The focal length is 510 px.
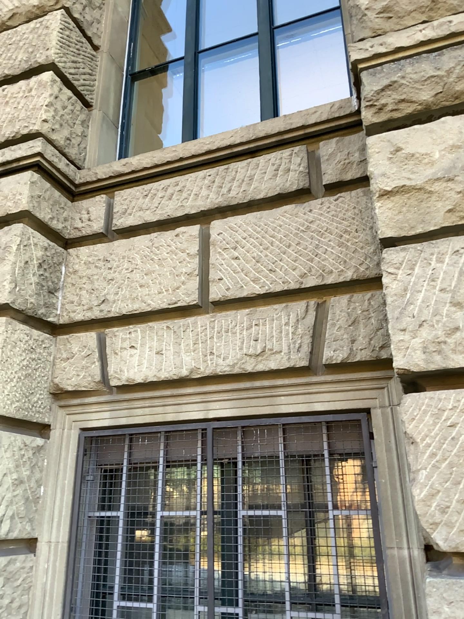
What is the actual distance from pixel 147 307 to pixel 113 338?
0.23 metres

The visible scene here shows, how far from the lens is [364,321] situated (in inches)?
82.2

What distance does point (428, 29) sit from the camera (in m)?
2.11

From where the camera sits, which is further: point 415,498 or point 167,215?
point 167,215

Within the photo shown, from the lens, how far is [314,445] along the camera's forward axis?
222 cm

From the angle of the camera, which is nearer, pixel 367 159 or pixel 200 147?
pixel 367 159

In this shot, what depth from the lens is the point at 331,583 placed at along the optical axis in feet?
6.46

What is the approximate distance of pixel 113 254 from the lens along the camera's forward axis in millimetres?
2711

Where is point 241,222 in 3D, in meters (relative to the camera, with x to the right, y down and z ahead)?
(0.05, -0.39, 2.51)

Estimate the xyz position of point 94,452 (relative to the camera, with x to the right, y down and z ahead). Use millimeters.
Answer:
(-680, 741, 2547)

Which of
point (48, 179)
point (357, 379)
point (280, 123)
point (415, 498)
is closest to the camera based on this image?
point (415, 498)

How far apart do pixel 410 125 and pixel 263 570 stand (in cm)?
185

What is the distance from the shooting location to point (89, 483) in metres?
2.49

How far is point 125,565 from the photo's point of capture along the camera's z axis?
2.43m

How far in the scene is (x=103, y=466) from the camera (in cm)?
251

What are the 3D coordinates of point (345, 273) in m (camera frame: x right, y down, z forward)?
(0.49, -0.13, 2.20)

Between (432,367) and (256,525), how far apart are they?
3.52ft

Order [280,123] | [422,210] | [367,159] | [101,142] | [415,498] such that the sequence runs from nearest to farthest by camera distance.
[415,498] < [422,210] < [367,159] < [280,123] < [101,142]

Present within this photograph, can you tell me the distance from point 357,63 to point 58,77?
1.80m

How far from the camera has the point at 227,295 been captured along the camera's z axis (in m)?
2.39

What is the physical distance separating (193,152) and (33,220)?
0.90 m

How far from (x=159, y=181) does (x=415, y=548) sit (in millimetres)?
2087

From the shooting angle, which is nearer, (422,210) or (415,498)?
(415,498)
